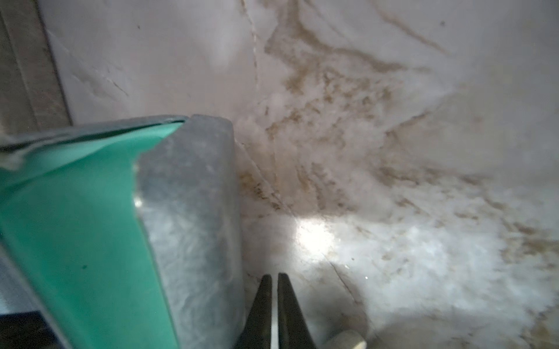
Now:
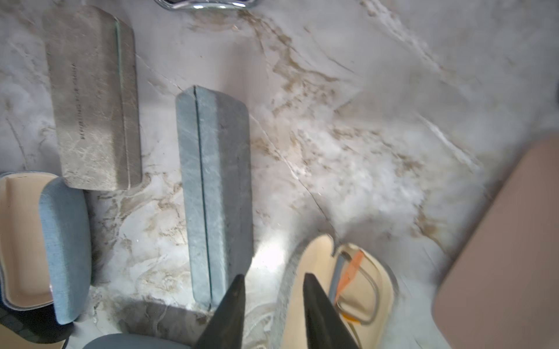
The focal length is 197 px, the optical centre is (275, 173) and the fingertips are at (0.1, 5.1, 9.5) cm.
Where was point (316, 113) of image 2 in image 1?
[349, 135]
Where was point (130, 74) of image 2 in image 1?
[41, 65]
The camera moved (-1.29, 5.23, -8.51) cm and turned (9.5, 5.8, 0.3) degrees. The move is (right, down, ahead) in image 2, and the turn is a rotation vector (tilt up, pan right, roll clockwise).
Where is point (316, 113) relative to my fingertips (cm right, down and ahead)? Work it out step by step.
In image 1: (349, 135)
Lens distortion: small
Without the rotation = (349, 135) rotated by (-9.5, -5.8, -0.3) degrees = (326, 168)
Parallax in y = 168 - 113 = 55 px
Pixels from centre = 168 - 173 = -5 px
Depth = (focal length * move down - pixels from centre * move ahead) / parallax = (197 * 5.23 - (-5) * (-8.51)) / 55 = (1030.31 - 42.55) / 55 = 987.76 / 55 = 18.0 cm
Right of the camera ≈ 3.8 cm
Down from the camera ≈ -5.2 cm
From the fingertips = (right, down, depth) - fingertips = (3.8, -5.2, 18.0) - (0.1, 5.1, 9.5) = (3.7, -10.3, 8.5) cm
Between the fingers? no
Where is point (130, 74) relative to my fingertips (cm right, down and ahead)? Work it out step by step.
In image 1: (41, 65)
Lens distortion: small
Without the rotation = (41, 65) rotated by (-9.5, -5.8, -0.3) degrees = (8, 94)
Parallax in x = 8 - 130 = -122 px
Pixels from centre = 8 - 275 = -267 px
Depth = (focal length * move right - pixels from centre * move ahead) / parallax = (197 * (-1.29) - (-267) * (-8.51)) / (-122) = (-254.13 - 2272.17) / (-122) = -2526.3 / (-122) = 20.7 cm
Right of the camera ≈ -15.3 cm
Down from the camera ≈ -9.7 cm
From the fingertips = (right, down, depth) - fingertips = (-15.3, -9.7, 20.7) - (0.1, 5.1, 9.5) = (-15.4, -14.8, 11.2) cm
Between the fingers? no
